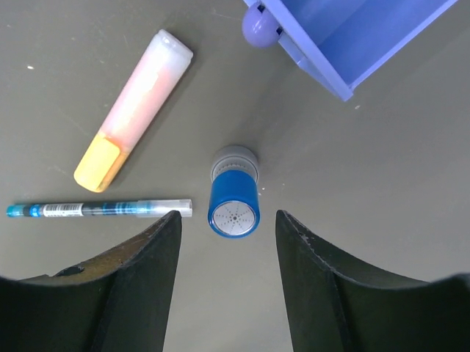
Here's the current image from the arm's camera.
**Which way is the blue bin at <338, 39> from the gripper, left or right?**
right

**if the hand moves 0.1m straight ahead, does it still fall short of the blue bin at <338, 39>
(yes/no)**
No

